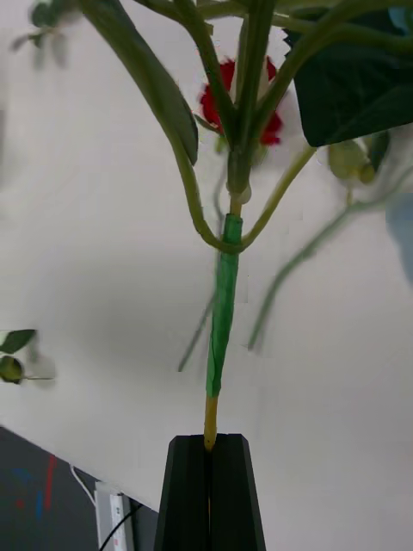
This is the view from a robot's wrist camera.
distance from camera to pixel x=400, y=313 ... 11 in.
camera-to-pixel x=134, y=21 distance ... 16 in.
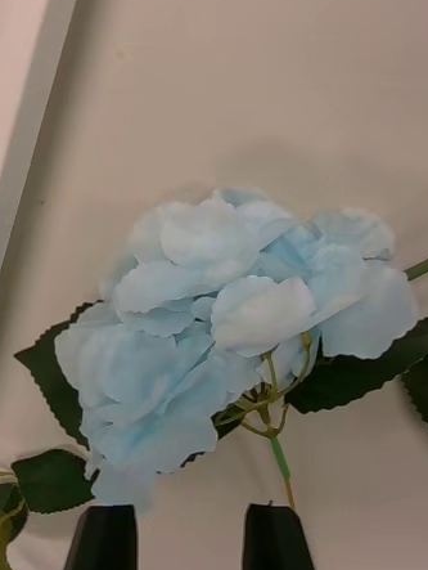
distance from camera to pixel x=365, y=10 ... 9 in.
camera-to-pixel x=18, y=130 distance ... 8 in.
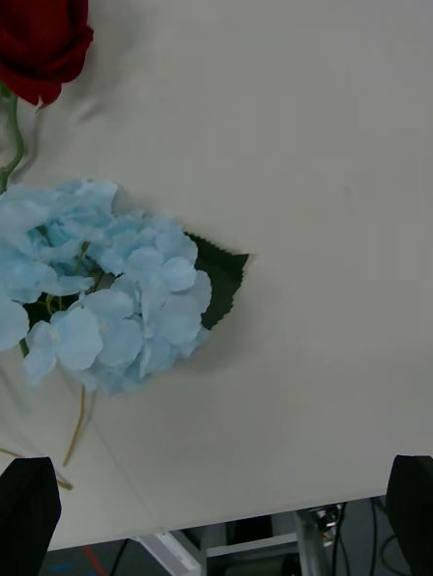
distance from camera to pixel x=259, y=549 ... 23 in.
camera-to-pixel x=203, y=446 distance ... 14 in.
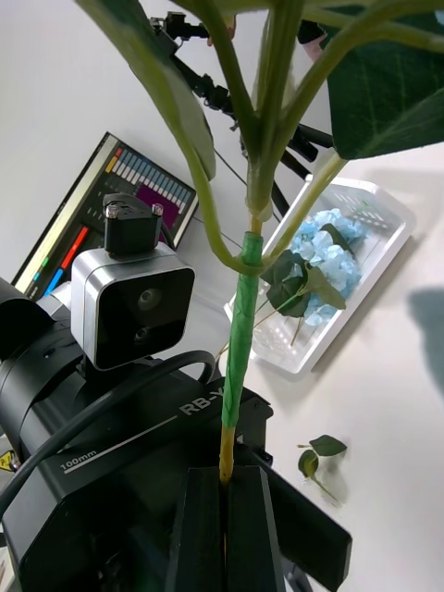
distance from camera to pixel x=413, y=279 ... 23 in.
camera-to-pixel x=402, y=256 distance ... 25 in.
